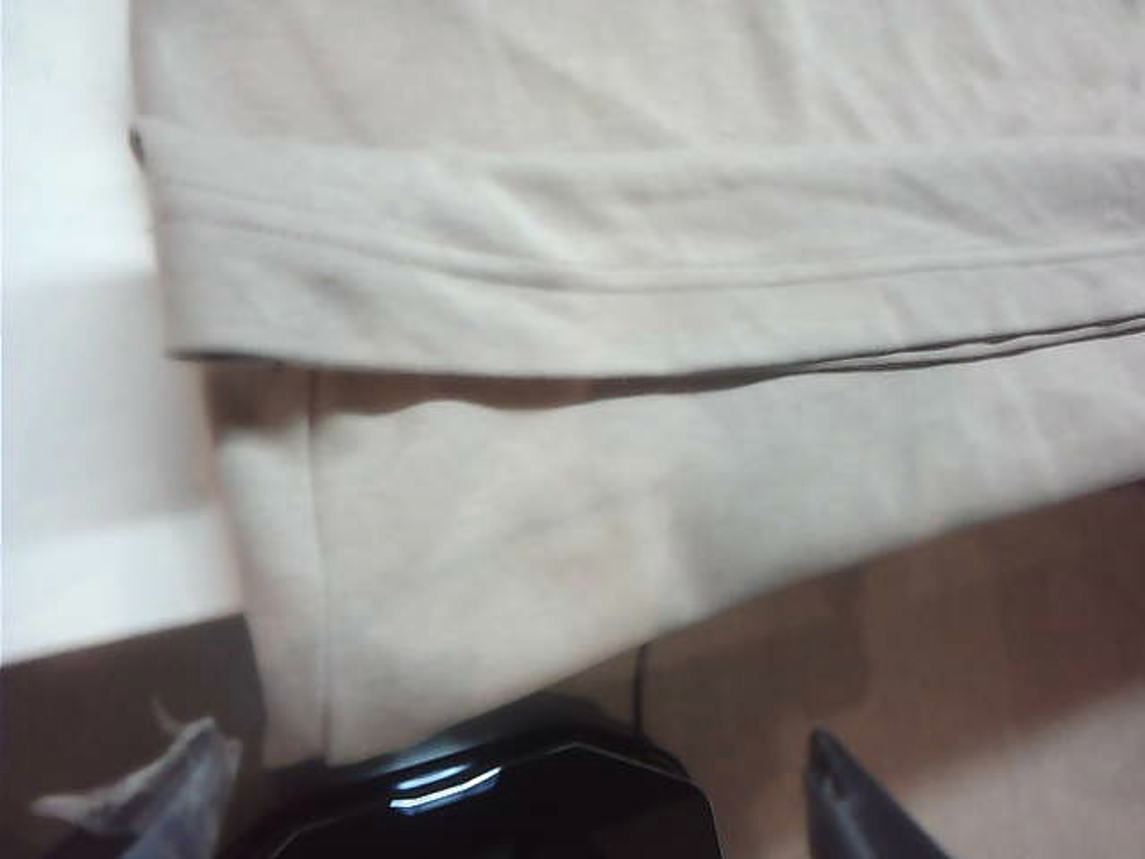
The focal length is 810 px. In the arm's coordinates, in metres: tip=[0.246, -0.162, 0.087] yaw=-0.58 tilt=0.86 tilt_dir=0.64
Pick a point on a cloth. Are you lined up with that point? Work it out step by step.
Cloth: pixel (605, 317)
Where the gripper would land if lowered straight down: (418, 725)
Offset right in the image ≈ 0.035 m
Offset up in the image ≈ 0.084 m
Image right, in the arm's axes = (cos(yaw), sin(yaw)) = (cos(-0.58), sin(-0.58)) = (0.836, -0.548)
Image up, in the arm's axes = (-sin(yaw), cos(yaw)) = (0.548, 0.836)
Move = offset right × image right + offset up × image up = 0.035 × (0.836, -0.548) + 0.084 × (0.548, 0.836) = (0.075, 0.051) m
New position = tip + move = (0.246, -0.162) + (0.075, 0.051) = (0.321, -0.111) m
Distance to move = √(0.075² + 0.051²) = 0.091 m
Lined up (within 0.02 m)? 0.091 ≥ 0.02, so no
